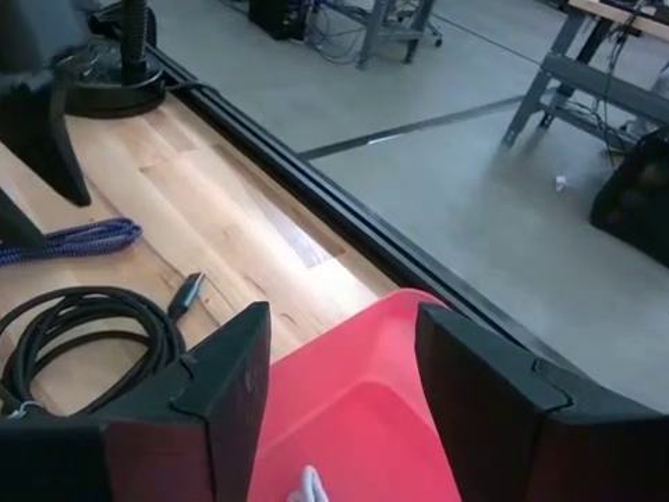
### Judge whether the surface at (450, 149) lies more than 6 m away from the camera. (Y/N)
N

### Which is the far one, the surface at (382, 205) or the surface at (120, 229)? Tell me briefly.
The surface at (382, 205) is deeper.

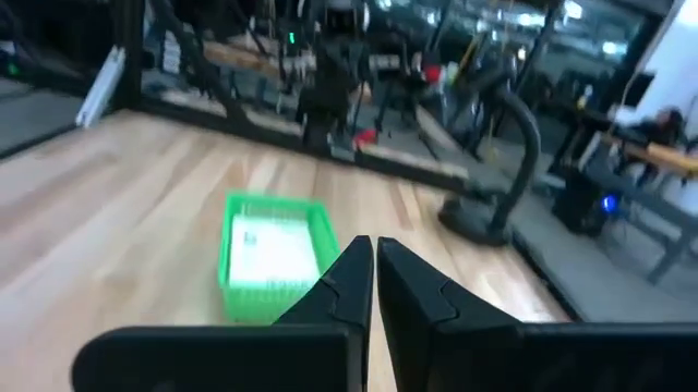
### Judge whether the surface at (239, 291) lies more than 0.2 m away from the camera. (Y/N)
Y

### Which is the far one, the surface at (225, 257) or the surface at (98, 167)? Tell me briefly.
The surface at (98, 167) is deeper.

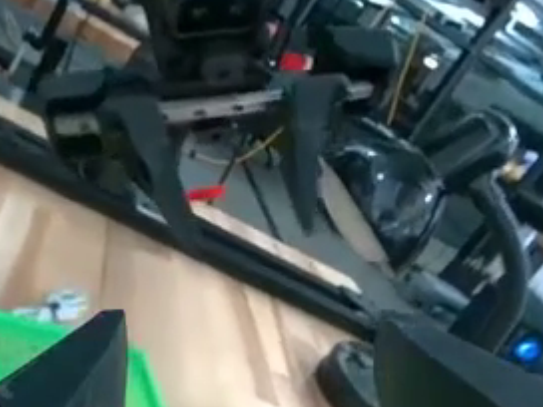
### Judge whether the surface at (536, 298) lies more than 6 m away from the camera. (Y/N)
N

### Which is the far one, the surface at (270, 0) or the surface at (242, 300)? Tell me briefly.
The surface at (242, 300) is deeper.

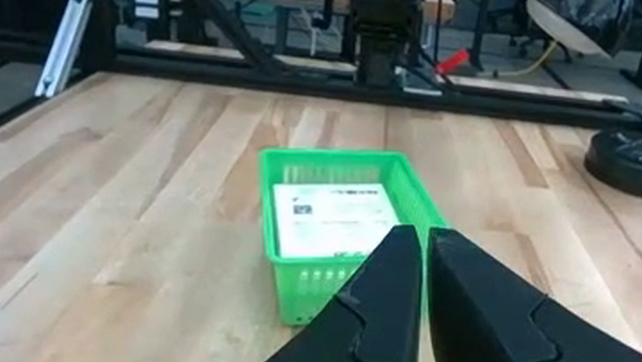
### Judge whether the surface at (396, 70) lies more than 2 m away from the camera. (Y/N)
N

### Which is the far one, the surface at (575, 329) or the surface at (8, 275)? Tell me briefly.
The surface at (8, 275) is deeper.

